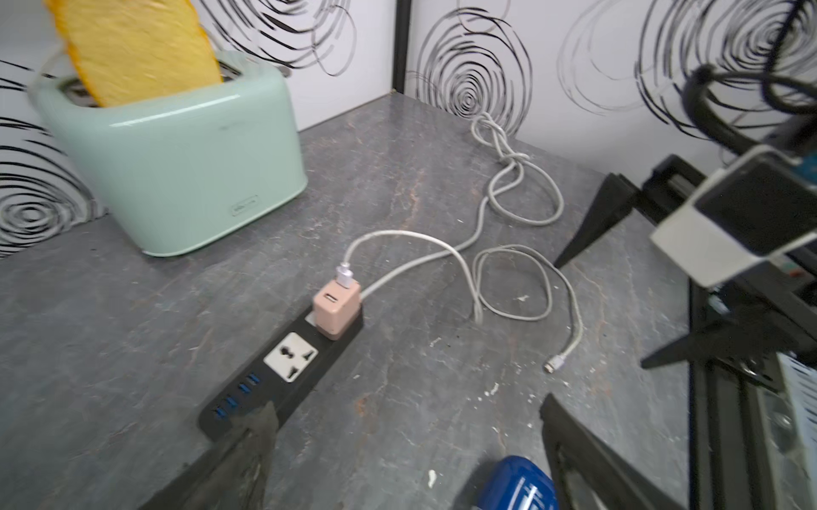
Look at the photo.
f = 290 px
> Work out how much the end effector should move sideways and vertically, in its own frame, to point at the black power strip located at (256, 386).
It's 126 mm left and 113 mm down in the gripper's frame.
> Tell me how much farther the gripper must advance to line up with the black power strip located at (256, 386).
Still 108 mm.
